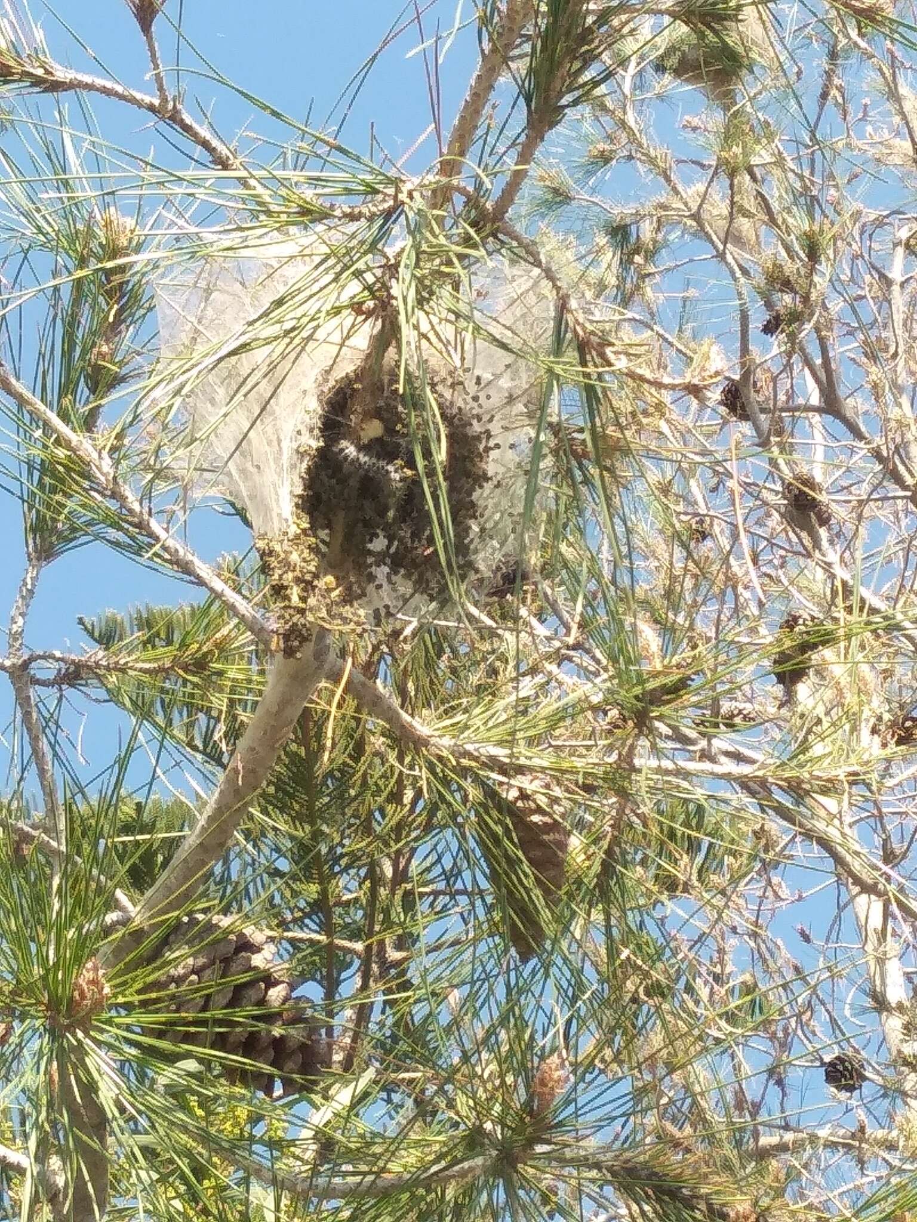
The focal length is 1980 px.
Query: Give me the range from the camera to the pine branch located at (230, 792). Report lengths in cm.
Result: 78 centimetres
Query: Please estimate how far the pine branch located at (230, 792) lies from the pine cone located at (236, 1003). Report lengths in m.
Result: 0.16 metres
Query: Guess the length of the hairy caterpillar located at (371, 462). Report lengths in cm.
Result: 3 centimetres
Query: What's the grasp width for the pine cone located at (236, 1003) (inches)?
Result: 2 inches
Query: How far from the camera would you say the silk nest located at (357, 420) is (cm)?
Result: 76 centimetres
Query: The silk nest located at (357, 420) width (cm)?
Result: 18 centimetres
